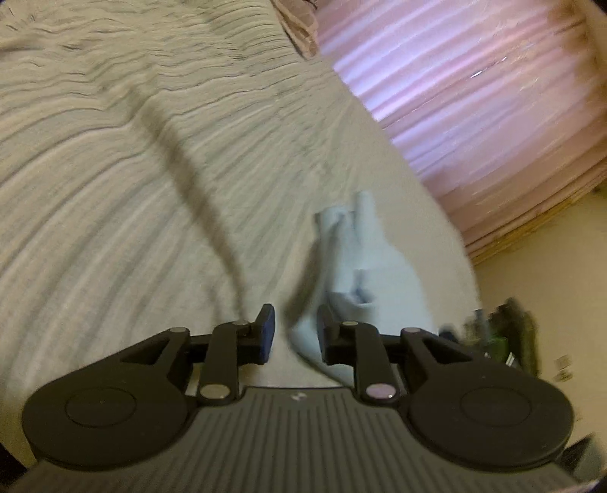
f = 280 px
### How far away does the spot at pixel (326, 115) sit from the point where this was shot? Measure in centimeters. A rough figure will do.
61

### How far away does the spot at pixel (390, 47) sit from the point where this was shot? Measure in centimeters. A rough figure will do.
127

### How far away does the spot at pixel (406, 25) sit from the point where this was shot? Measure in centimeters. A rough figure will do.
116

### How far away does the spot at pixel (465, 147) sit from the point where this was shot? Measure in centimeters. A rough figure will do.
146

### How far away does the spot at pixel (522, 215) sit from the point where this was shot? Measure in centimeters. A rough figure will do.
155

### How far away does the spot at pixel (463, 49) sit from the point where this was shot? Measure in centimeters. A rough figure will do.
117

